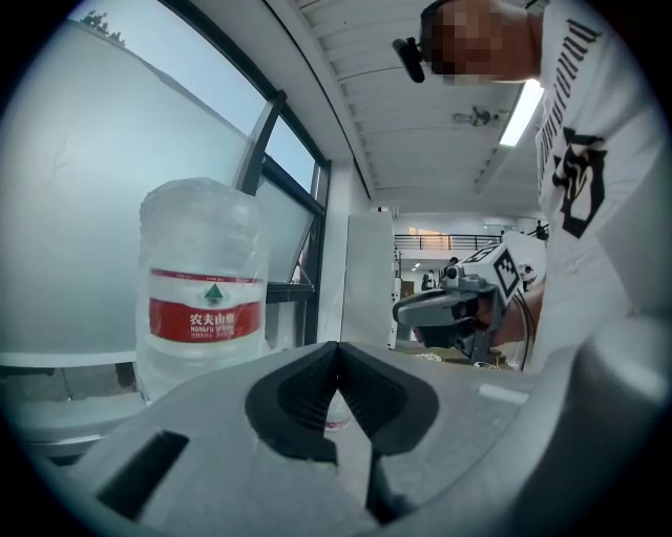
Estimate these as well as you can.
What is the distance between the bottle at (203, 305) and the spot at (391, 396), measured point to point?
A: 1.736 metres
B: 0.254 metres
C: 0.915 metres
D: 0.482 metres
B
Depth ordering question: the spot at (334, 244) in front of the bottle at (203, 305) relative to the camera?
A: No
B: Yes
A
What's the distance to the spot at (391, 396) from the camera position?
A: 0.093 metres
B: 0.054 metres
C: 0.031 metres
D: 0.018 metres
B
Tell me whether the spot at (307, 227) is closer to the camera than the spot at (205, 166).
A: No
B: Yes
A
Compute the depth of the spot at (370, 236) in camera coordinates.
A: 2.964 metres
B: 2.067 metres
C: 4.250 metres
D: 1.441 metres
D
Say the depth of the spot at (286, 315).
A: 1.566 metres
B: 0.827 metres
A
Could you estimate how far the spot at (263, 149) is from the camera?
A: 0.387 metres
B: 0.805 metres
B
